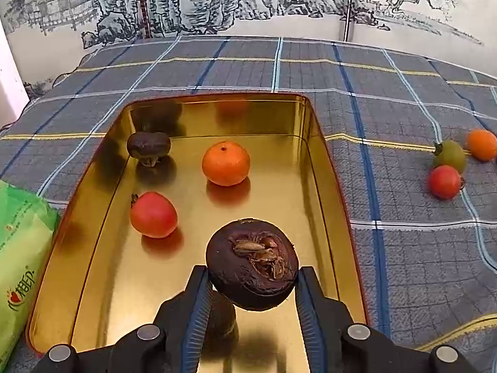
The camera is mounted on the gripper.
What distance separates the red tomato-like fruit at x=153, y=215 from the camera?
approx. 20.0 cm

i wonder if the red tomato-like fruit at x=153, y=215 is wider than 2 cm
yes

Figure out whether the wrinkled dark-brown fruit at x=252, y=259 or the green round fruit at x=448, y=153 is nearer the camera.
the wrinkled dark-brown fruit

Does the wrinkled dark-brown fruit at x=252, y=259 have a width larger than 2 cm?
yes

